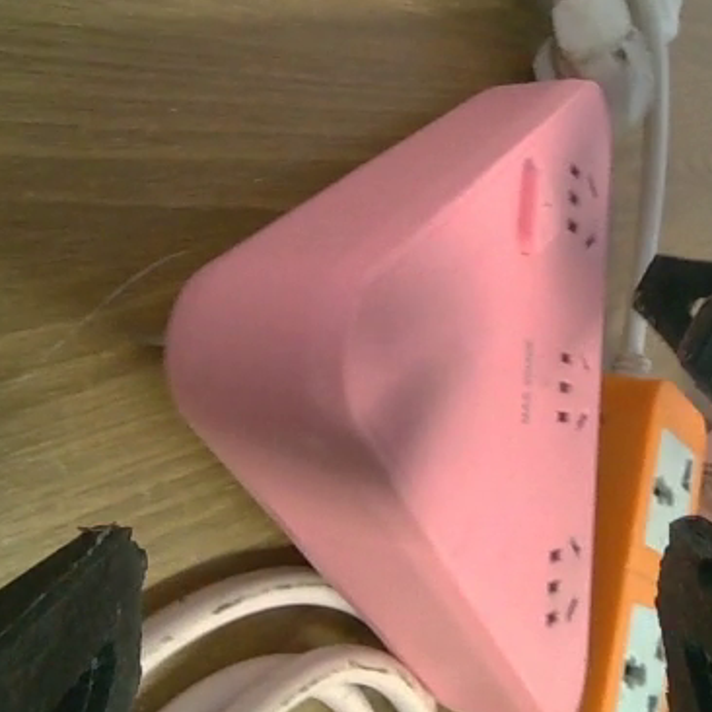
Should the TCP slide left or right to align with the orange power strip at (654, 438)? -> right
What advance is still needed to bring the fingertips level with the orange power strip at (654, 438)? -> 4.1 in
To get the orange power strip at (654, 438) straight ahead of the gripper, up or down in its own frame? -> down
